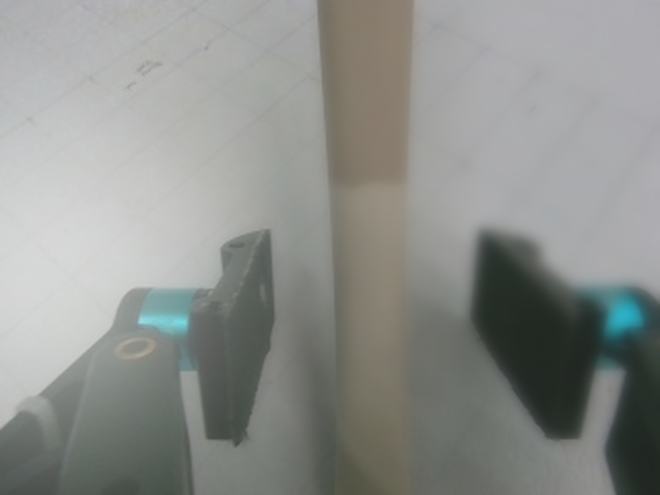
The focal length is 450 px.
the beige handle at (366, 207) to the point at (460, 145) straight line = 2.9 inches
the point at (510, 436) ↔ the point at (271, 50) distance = 5.4 inches
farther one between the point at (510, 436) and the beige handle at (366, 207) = the point at (510, 436)
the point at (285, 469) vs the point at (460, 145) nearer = the point at (285, 469)
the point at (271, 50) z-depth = 6.1 inches
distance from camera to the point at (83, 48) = 6.2 inches
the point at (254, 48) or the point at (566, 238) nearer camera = the point at (566, 238)
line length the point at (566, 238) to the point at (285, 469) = 3.6 inches
